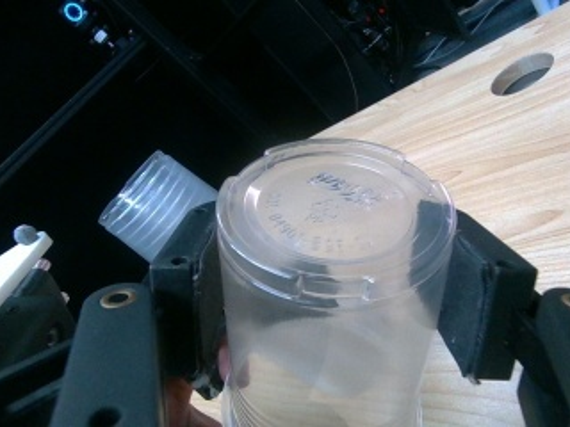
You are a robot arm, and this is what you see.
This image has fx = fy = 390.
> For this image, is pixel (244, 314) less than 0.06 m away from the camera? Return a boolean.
false
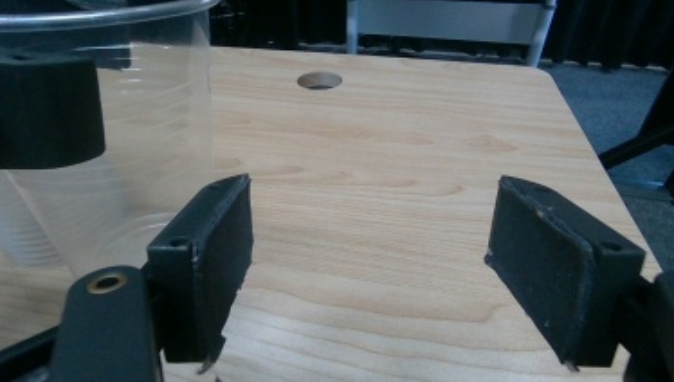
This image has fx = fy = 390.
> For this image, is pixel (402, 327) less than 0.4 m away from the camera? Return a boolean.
true
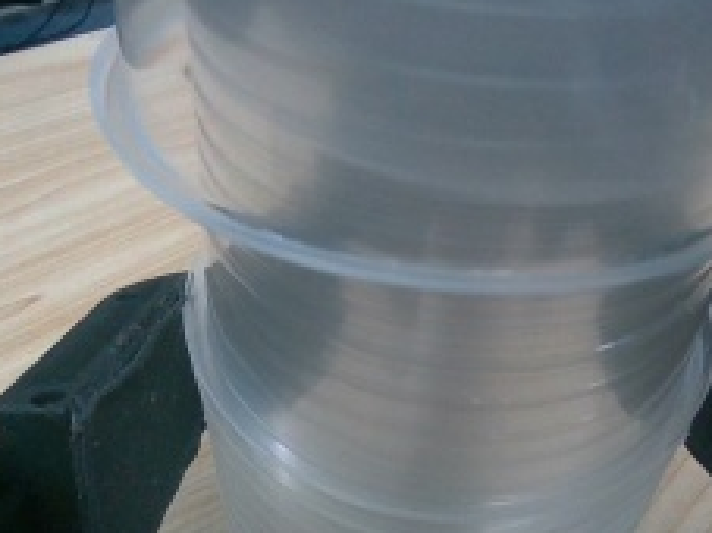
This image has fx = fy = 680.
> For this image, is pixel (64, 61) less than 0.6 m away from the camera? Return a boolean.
true
